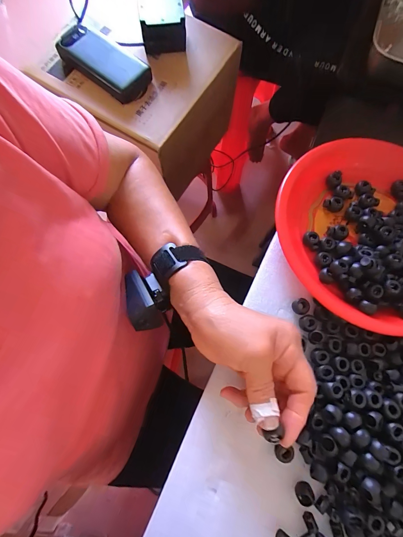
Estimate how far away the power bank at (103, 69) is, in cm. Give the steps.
Opposite edges: (63, 33), (145, 91)
Real size ≈ 16.6 cm
Size in pixels = √((145 - 63)² + (91 - 33)²) = 100 px
Focal length ≈ 270 px
Depth = focal length × real size / size in pixels = 270 × 16.6 / 100 = 44.8 cm
